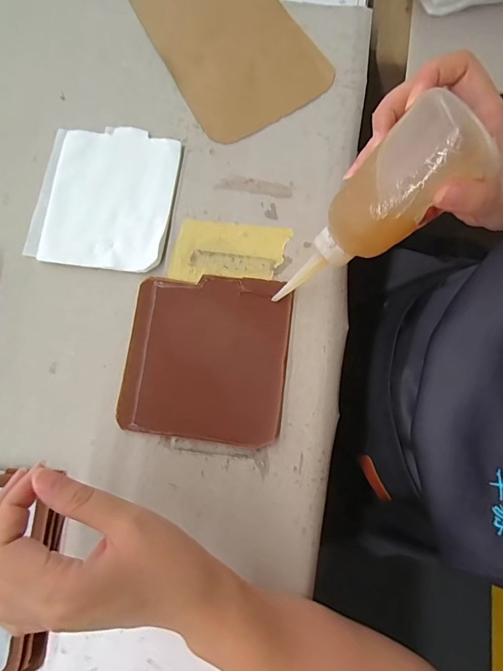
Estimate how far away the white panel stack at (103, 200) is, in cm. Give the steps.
Edges: (119, 127), (91, 269)
Actual span ≈ 12.8 cm
Apparent span = √((119 − 91)² + (269 − 127)²) = 145 px
Focal length ≈ 390 px
Depth = focal length × actual span ÷ apparent span = 390 × 12.8 ÷ 145 = 34.4 cm
